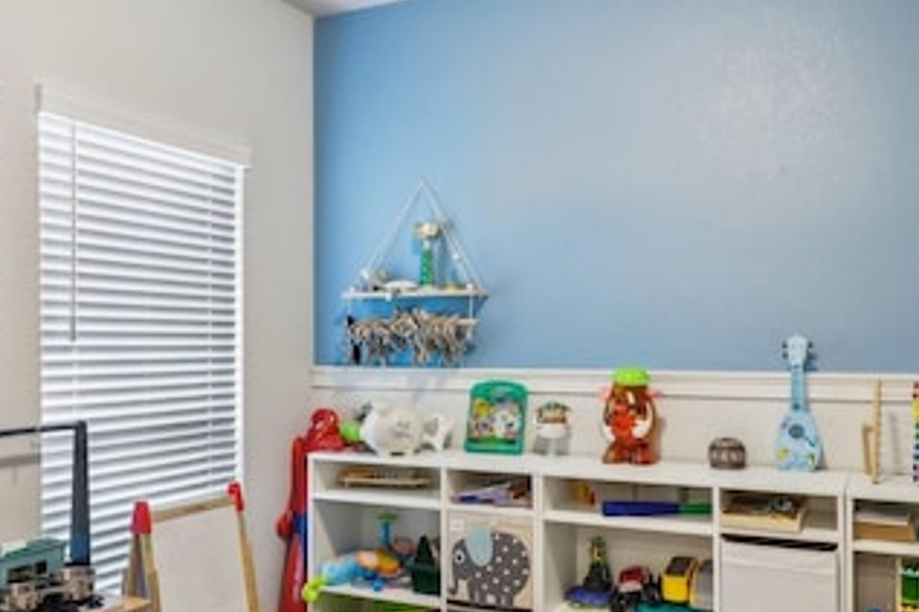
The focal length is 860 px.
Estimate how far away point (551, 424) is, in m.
3.285
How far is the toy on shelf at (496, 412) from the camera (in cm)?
335.9
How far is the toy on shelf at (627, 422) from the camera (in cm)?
303.3
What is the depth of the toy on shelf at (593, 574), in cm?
309.7
